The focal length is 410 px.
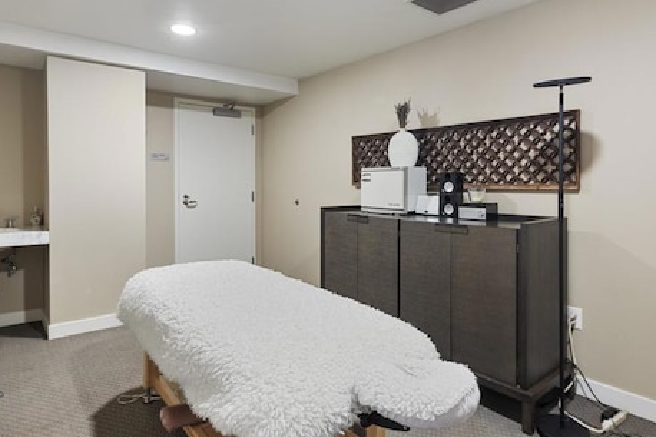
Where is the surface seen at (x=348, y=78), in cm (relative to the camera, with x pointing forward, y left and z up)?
(389, -20, 135)

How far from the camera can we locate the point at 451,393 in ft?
4.02

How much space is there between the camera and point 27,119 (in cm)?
362

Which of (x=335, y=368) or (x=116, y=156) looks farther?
(x=116, y=156)

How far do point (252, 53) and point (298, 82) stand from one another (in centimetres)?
103

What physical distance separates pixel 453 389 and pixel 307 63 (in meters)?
3.35

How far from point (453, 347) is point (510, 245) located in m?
0.70

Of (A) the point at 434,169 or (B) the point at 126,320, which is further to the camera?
(A) the point at 434,169

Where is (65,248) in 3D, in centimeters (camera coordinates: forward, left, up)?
(336, 208, -23)

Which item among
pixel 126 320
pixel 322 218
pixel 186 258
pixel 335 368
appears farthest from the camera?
pixel 186 258

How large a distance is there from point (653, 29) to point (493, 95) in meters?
0.90

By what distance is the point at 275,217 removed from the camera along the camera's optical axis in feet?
16.3

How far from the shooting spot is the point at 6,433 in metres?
2.14

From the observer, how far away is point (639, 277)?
2183 millimetres

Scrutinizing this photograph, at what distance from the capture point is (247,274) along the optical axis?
2.26 meters

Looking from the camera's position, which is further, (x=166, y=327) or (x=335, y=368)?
(x=166, y=327)

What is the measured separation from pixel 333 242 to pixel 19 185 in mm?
2784

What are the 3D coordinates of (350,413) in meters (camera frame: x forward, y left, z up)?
(1.22, -0.06, -0.55)

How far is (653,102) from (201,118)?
413 centimetres

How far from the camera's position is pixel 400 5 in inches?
101

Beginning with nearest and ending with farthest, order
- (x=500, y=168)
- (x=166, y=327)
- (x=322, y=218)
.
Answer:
(x=166, y=327) → (x=500, y=168) → (x=322, y=218)

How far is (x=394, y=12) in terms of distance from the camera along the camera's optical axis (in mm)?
2667

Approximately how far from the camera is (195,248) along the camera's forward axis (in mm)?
4786
